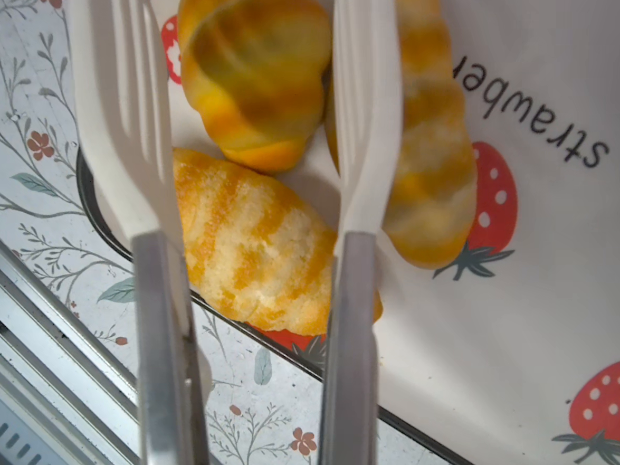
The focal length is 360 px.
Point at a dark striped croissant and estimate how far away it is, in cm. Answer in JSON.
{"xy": [249, 76], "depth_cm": 14.0}
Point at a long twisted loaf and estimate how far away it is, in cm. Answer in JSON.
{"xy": [431, 159], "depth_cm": 14.8}
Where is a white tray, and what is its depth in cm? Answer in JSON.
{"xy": [557, 284], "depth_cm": 18.6}
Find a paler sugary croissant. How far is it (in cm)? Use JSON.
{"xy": [249, 246], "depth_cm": 15.2}
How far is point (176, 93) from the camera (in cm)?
18.9
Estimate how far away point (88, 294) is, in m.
0.231
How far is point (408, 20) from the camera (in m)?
0.141
